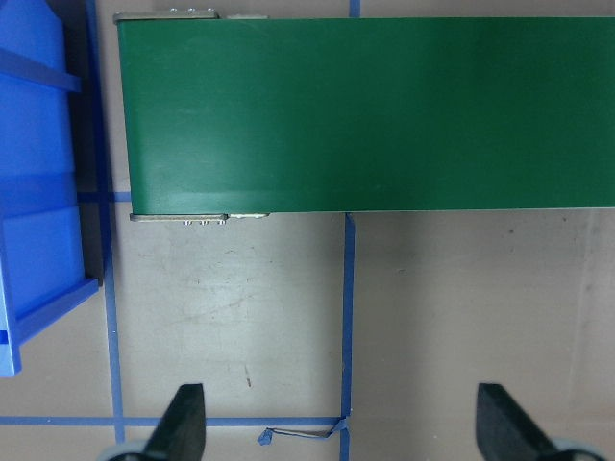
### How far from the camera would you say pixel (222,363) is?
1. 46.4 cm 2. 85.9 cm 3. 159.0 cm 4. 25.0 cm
1

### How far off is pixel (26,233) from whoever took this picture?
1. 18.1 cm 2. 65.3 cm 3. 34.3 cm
3

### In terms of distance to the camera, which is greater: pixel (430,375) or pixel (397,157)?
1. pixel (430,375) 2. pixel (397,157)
1

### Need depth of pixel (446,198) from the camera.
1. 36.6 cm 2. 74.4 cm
1

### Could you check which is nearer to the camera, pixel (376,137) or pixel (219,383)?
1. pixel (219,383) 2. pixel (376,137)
2

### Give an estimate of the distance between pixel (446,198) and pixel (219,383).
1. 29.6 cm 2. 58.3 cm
1

